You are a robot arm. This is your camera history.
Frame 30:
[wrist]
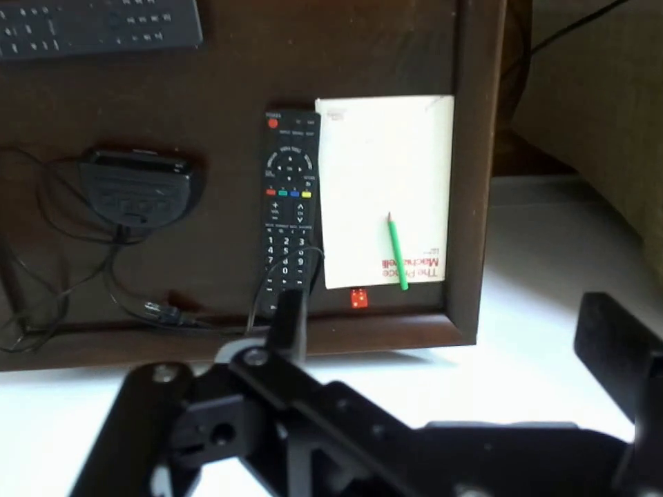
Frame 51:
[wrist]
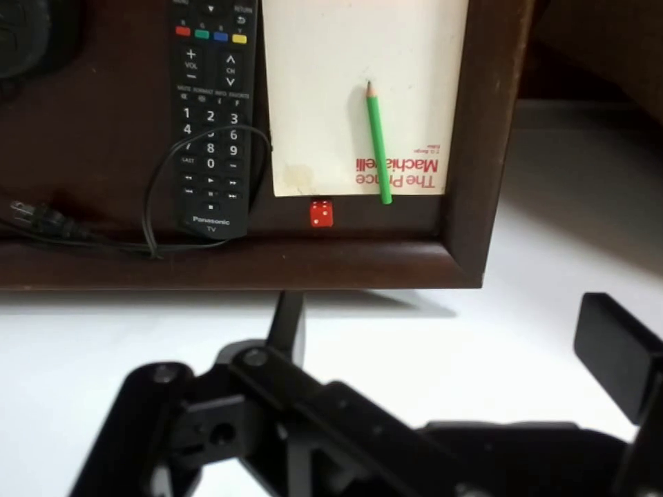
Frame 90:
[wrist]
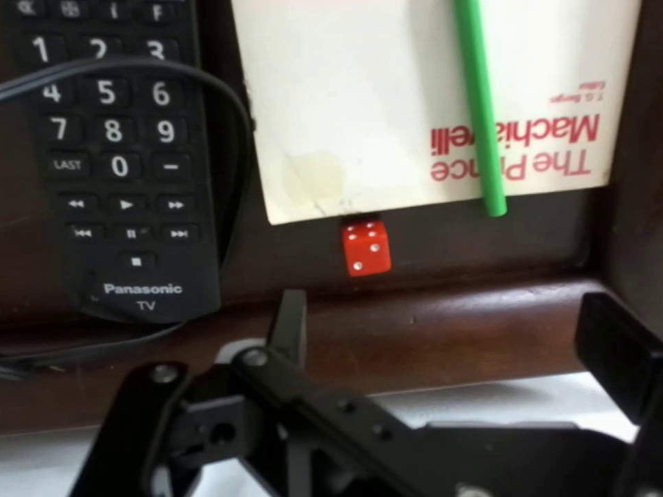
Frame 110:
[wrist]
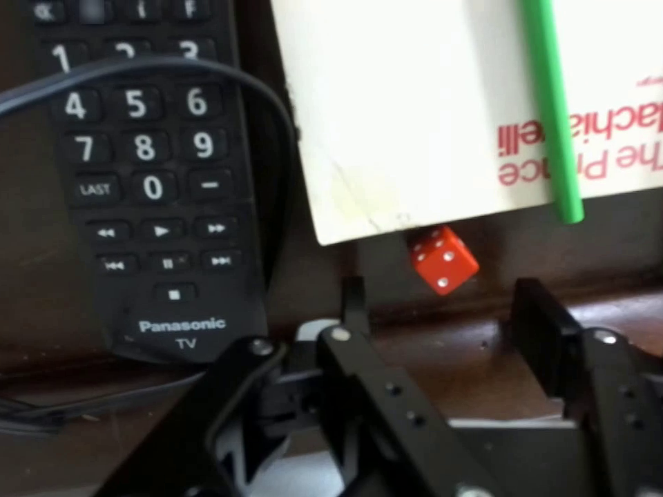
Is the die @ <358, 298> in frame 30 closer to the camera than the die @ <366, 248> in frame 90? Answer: No.
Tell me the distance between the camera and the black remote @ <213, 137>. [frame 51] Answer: Approximately 33 cm.
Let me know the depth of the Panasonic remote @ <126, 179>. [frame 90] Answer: Approximately 16 cm.
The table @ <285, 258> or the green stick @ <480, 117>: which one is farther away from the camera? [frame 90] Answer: The table.
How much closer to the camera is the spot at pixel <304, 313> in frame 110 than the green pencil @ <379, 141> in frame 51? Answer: 16 cm.
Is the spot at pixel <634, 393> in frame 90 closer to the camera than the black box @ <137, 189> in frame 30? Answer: Yes.
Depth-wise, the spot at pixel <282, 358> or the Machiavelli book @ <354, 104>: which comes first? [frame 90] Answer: The spot at pixel <282, 358>.
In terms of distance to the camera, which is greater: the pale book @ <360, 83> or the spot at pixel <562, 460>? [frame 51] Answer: The pale book @ <360, 83>.
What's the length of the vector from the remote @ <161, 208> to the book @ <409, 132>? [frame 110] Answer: Approximately 7 cm.
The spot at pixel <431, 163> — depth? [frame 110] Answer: Approximately 16 cm.
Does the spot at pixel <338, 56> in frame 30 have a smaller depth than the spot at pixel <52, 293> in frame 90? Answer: No.
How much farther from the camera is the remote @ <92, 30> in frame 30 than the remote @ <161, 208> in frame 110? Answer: 27 cm.
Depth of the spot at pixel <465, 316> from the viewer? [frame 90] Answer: Approximately 20 cm.
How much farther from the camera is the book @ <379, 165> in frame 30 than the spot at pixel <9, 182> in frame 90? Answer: 30 cm.
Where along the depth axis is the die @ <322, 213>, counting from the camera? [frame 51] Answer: Approximately 37 cm.
